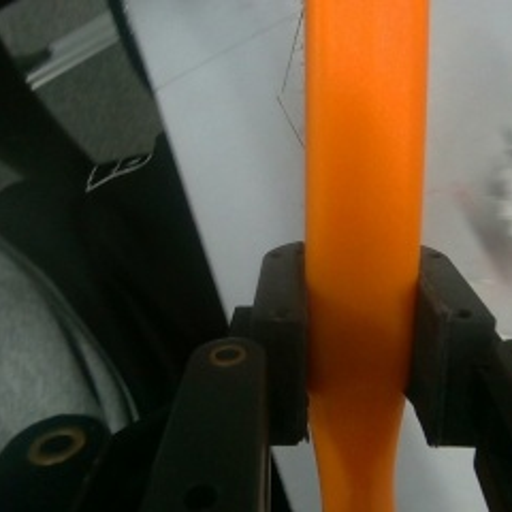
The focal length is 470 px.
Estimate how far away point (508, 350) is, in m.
0.072
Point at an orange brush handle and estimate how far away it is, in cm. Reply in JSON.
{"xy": [365, 37], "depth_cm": 7.8}
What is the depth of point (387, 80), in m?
0.079
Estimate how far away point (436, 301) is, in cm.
8.1
